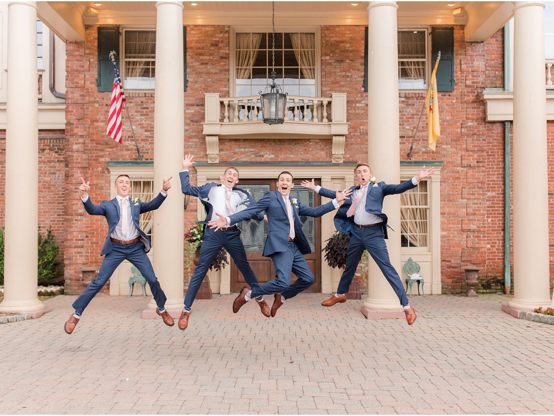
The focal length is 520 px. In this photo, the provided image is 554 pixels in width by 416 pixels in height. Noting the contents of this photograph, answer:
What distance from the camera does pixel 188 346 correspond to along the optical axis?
770 cm

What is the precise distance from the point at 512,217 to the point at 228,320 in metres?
7.65

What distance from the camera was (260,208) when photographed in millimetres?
6772

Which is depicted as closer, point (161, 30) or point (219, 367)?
point (219, 367)

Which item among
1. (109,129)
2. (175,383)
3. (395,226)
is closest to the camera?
(175,383)

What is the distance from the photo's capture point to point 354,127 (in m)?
12.9

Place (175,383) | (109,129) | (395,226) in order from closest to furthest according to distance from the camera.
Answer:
(175,383) → (395,226) → (109,129)

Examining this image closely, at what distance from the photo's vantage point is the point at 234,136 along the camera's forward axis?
12.6 m

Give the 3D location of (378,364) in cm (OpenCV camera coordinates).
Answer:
(132, 202, 666)

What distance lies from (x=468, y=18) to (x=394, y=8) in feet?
12.0

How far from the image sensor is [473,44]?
12909 mm

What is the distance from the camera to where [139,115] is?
12873 mm

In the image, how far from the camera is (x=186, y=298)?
6.99 m

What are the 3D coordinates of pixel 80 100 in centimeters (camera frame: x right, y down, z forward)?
(-491, -269, 1285)

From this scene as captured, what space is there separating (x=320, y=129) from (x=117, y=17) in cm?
570

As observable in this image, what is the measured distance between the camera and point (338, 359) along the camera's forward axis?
6.94m

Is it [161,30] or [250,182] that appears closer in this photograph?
[161,30]

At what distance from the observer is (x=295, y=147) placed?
12799 millimetres

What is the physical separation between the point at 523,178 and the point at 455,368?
5.13m

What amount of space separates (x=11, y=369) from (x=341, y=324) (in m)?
5.30

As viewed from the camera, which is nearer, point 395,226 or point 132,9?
point 395,226

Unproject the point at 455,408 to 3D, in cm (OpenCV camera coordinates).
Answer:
(175, 197, 507)

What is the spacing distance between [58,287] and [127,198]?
22.9 feet
